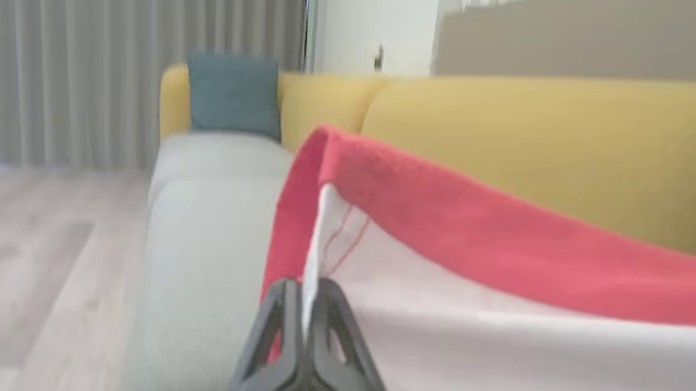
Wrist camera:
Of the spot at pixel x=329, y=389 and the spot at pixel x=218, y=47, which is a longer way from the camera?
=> the spot at pixel x=218, y=47
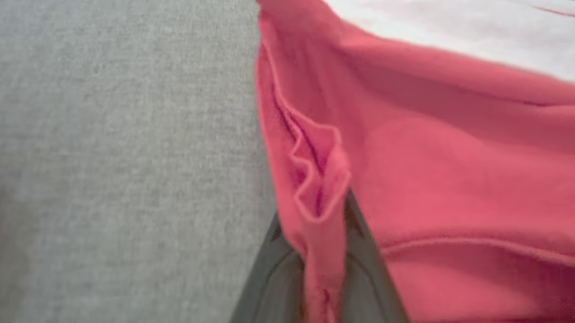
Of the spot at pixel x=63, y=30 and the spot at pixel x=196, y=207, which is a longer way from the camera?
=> the spot at pixel x=63, y=30
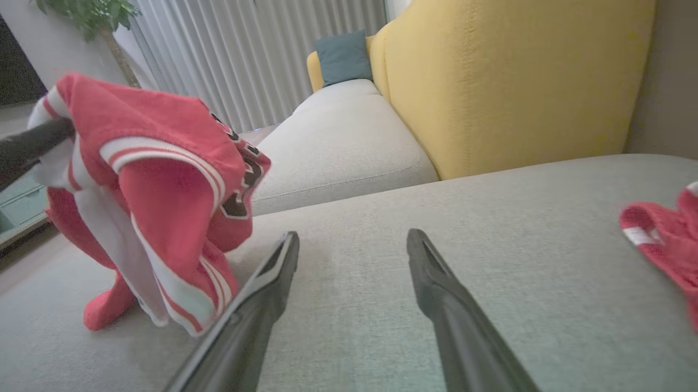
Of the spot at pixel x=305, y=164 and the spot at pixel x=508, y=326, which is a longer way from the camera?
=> the spot at pixel x=305, y=164
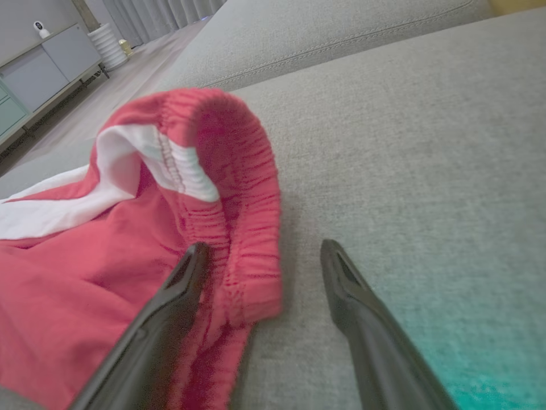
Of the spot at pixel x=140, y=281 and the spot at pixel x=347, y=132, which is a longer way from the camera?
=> the spot at pixel x=347, y=132
